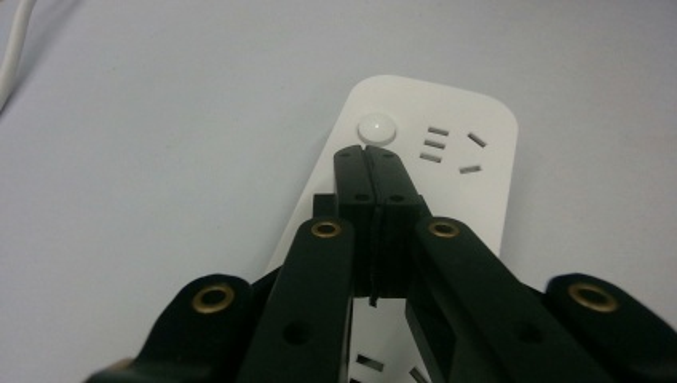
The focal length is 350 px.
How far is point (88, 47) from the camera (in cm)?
22.7
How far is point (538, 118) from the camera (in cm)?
17.1
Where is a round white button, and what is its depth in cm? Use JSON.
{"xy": [377, 128], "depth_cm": 13.4}
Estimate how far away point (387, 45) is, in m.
0.206
